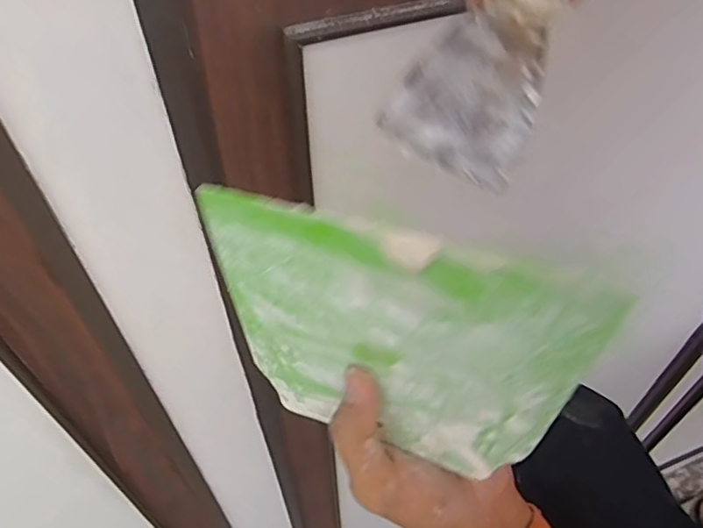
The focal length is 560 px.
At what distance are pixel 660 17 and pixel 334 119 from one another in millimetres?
737

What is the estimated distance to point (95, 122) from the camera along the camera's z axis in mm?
374

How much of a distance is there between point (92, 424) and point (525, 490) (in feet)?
1.539

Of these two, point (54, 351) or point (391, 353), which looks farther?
point (54, 351)

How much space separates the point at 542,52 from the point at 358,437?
190mm

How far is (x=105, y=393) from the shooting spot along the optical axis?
0.587 metres

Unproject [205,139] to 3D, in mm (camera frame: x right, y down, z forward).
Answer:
(-109, -93, 416)

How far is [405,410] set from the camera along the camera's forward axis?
0.261m

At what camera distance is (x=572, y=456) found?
0.388 m

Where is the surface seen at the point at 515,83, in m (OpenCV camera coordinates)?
(0.072, -0.079, 0.245)

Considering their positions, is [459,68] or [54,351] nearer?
[459,68]

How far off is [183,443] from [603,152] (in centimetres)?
88.5

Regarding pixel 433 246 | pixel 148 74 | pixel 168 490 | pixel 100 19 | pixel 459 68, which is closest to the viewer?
pixel 433 246

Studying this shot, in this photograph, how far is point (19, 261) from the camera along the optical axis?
439 mm

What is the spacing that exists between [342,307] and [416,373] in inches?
1.72

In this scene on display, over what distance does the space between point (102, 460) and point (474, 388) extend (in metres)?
0.593

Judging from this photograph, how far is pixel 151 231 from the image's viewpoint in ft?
1.492

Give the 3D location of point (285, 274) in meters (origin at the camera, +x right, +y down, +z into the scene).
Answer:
(-0.029, 0.004, 0.244)

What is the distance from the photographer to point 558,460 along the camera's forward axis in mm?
386

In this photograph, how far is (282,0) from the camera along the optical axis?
0.371 m

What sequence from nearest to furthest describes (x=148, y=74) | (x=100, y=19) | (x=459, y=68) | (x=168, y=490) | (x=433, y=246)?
(x=433, y=246) → (x=459, y=68) → (x=100, y=19) → (x=148, y=74) → (x=168, y=490)

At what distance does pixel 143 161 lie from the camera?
1.336ft
